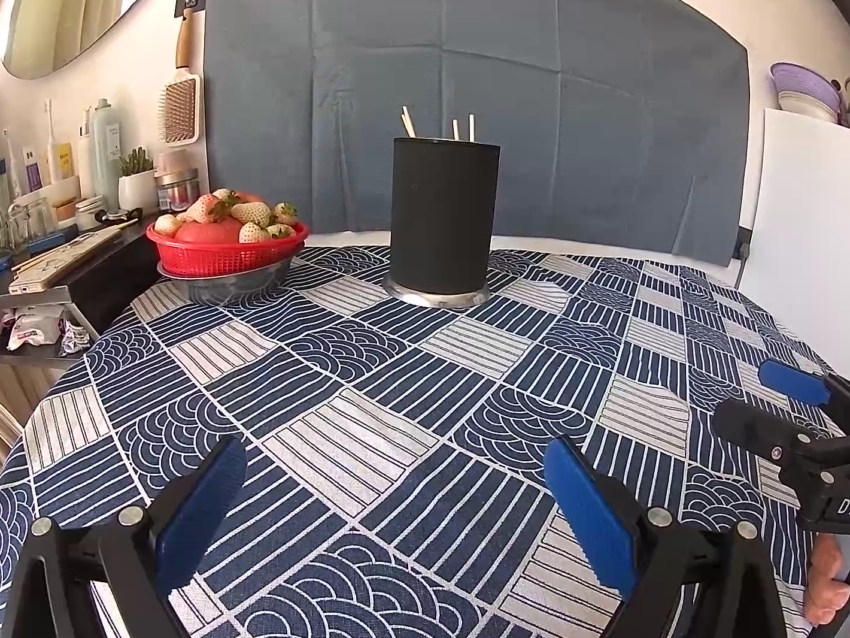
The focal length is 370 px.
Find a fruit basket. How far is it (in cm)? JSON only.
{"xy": [183, 259], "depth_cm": 29.1}
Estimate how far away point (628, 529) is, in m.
0.061
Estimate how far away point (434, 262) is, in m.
0.343
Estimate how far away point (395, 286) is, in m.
0.377
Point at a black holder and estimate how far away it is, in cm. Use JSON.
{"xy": [442, 181], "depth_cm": 30.5}
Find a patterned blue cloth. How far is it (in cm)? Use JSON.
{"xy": [395, 565], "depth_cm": 13.6}
